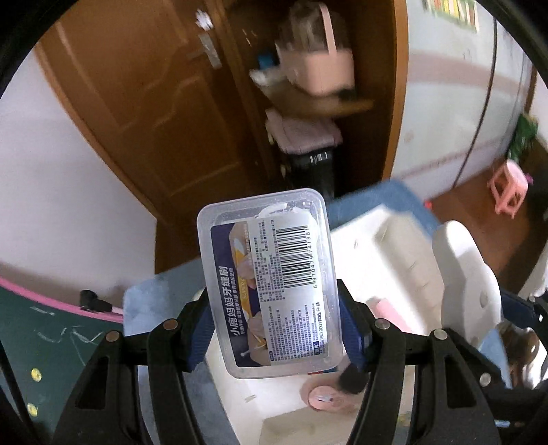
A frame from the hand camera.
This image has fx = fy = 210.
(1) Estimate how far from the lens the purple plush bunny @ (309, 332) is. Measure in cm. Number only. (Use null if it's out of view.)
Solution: null
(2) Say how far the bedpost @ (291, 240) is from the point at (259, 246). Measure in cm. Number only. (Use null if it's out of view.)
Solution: null
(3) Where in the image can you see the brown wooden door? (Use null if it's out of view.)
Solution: (144, 113)
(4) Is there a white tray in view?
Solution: yes
